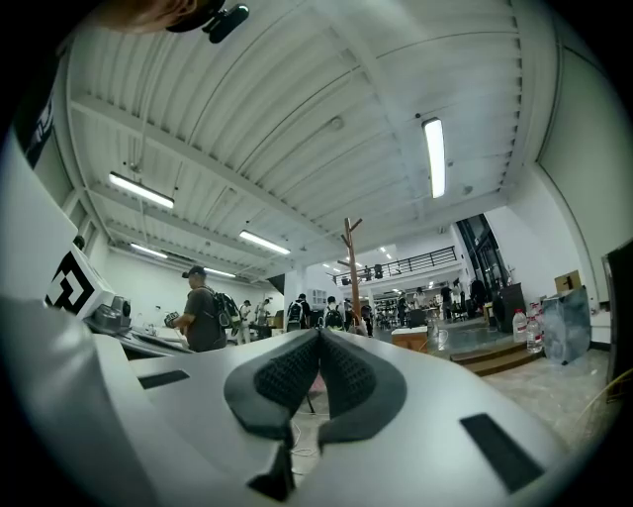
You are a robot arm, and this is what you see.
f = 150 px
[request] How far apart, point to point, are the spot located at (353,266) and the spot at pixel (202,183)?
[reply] 2.74 m
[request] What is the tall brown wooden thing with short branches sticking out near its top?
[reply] It looks like a coat rack.
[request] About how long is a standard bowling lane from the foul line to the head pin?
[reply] About 18 metres (60 feet).
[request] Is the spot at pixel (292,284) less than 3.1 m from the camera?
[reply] no
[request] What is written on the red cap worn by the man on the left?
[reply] His cap isn't red; it's dark.
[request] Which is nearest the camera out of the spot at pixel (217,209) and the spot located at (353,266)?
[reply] The spot located at (353,266), it seems.
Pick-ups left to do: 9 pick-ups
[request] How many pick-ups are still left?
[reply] 9 pick-ups
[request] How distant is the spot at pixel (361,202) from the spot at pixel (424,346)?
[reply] Estimated: 2.91 m.
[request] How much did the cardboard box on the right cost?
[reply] I can't tell its price from the photo.
